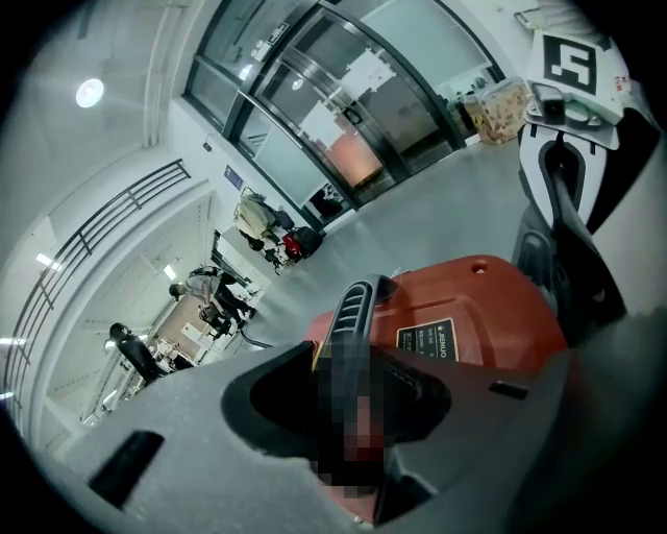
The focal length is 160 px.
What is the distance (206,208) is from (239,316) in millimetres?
2963

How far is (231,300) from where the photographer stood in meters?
2.296

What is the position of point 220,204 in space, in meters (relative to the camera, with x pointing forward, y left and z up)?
(3.081, 2.638, 1.433)

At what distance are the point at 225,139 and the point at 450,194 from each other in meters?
3.560

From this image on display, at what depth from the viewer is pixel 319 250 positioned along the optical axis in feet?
7.685

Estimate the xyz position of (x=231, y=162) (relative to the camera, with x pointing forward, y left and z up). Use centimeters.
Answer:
(216.4, 176.7, 181.4)

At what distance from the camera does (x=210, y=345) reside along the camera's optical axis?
145.42 inches

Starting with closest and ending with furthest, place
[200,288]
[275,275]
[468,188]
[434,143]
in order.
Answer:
[468,188], [434,143], [200,288], [275,275]

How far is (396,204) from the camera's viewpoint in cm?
150.6

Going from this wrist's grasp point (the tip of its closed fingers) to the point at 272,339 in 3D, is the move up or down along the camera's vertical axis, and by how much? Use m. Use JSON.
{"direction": "down", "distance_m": 0.604}

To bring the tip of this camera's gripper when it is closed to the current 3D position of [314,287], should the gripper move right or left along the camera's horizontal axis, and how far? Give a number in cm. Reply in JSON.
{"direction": "left", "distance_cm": 18.9}

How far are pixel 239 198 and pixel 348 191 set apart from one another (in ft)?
7.088

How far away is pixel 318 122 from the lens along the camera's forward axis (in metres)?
1.674

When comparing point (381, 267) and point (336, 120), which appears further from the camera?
point (336, 120)

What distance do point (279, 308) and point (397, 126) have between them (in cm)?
259.3

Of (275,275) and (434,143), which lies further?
(275,275)

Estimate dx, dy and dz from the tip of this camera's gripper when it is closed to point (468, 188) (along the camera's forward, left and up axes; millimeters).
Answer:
(704, -917, 588)

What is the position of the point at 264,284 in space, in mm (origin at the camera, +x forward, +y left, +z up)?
(3909, 1810, -475)

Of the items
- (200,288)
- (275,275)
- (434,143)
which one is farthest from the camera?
(275,275)

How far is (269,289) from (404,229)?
2.795 meters

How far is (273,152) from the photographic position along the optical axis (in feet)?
7.199

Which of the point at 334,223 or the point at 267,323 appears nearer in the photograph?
the point at 267,323

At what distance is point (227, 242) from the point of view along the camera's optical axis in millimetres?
3212

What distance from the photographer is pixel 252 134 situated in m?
2.069

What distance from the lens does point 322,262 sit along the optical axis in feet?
6.061

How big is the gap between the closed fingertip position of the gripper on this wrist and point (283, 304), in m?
1.780

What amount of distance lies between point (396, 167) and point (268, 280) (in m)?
3.442
